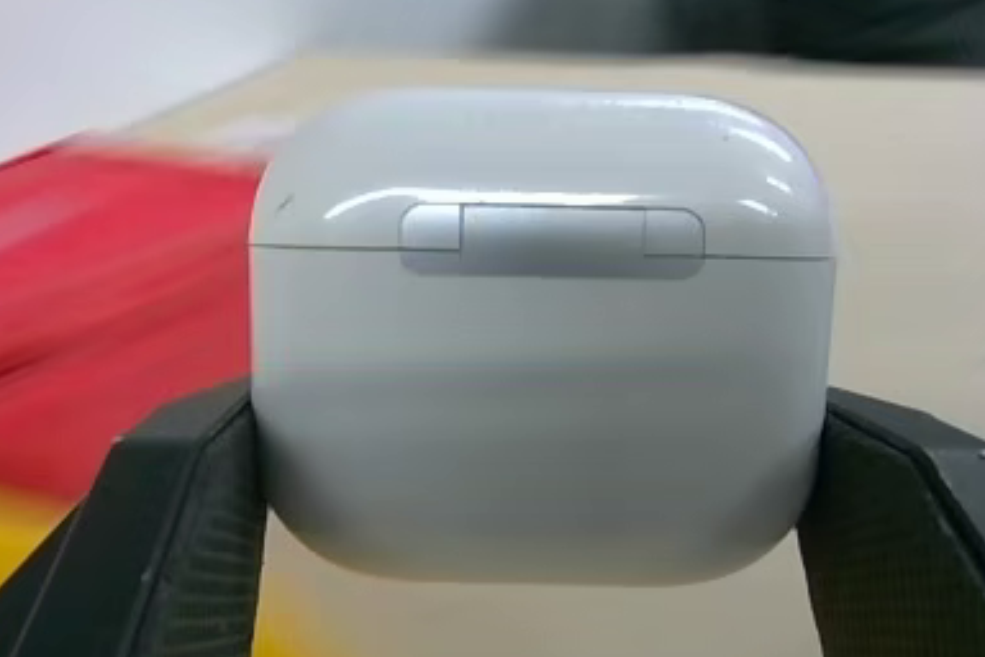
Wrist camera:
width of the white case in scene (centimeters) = 5.0
